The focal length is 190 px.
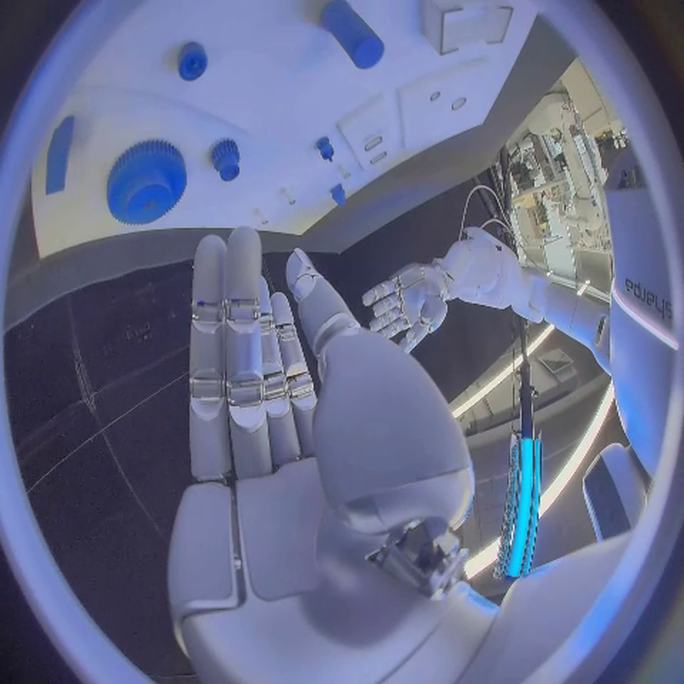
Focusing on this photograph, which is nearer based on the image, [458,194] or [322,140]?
[322,140]

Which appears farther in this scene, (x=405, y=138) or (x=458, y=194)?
(x=458, y=194)

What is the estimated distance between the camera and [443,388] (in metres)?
1.147

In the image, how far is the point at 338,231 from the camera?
1.628ft

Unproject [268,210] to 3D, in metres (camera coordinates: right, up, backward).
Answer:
(-0.093, 0.147, -0.236)

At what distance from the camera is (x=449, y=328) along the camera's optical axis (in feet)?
3.446

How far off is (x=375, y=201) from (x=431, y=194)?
0.278m

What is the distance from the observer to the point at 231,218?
0.203 meters

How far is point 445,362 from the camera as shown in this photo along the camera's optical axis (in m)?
1.103

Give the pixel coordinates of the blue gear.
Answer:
(147, 180)

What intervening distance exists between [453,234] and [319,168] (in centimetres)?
67.1

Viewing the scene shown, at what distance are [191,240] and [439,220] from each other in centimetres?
78.2

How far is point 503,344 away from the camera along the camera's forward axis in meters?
1.124

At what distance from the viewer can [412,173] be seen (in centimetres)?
32.2

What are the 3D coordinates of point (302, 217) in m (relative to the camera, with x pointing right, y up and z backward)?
(-0.058, 0.178, -0.315)

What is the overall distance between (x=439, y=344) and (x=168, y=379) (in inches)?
53.06

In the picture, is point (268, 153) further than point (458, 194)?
No

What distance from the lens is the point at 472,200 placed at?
0.560 m
